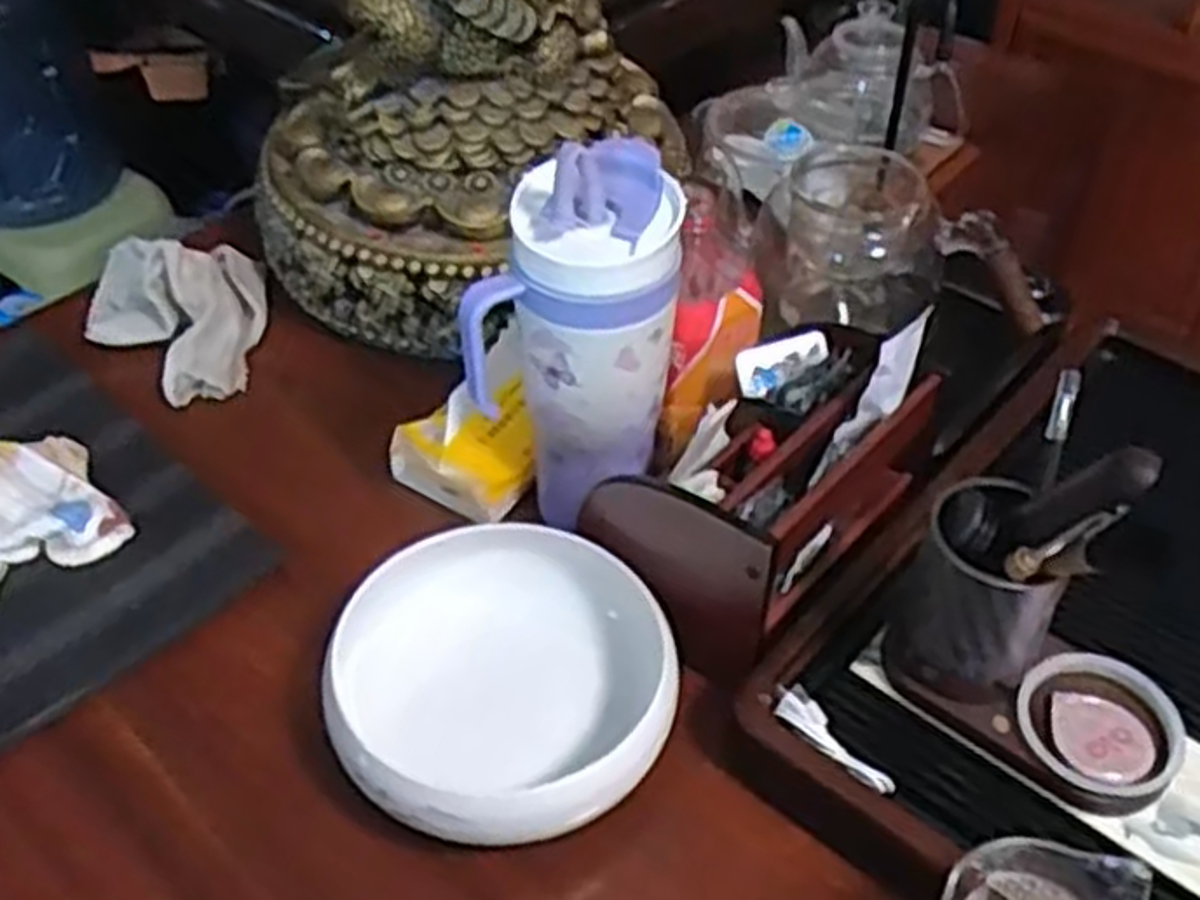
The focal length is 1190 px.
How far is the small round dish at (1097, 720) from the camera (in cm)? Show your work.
Endpoints: (1018, 731), (1186, 732)
True size ≈ 8.9 cm
Size in the image = √((1186 - 1018)² + (732 - 731)²) = 168 px
Depth = focal length × true size / size in the image = 1190 × 8.9 / 168 = 63.0 cm
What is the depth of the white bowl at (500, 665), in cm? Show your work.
Endpoints: (321, 684), (679, 684)
True size ≈ 19.9 cm
Size in the image = 679 - 321 = 358 px
Depth = focal length × true size / size in the image = 1190 × 19.9 / 358 = 66.1 cm
